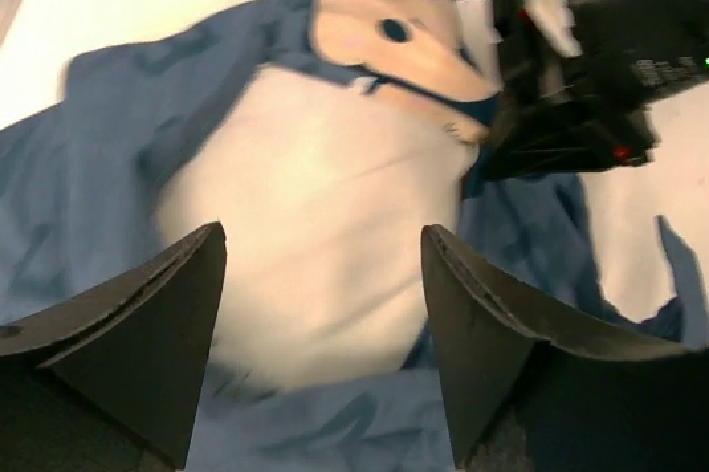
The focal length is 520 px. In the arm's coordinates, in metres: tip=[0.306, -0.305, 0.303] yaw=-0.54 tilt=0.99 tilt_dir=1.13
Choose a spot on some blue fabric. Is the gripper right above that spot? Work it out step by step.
Blue fabric: at (36, 214)
Where the gripper would land: (373, 229)
Offset right in the image ≈ -0.180 m
Offset up in the image ≈ 0.006 m
Image right, in the arm's axes = (cos(yaw), sin(yaw)) = (cos(-0.54), sin(-0.54)) = (0.858, -0.514)
Image up, in the arm's axes = (-sin(yaw), cos(yaw)) = (0.514, 0.858)
Move = offset right × image right + offset up × image up = -0.180 × (0.858, -0.514) + 0.006 × (0.514, 0.858) = (-0.151, 0.098) m
Goal = tip + move = (0.306, -0.305) + (-0.151, 0.098) = (0.155, -0.207) m
Length of the move = √((-0.151)² + 0.098²) = 0.180 m
Lined up (within 0.02 m)? 0.180 ≥ 0.02, so no
